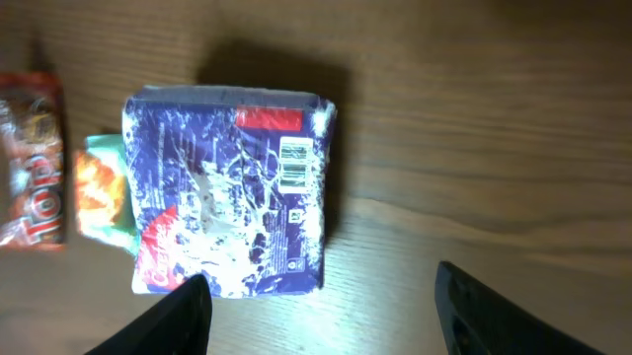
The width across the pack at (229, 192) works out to 11.2 cm.
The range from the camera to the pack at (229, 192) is 18.7 cm.
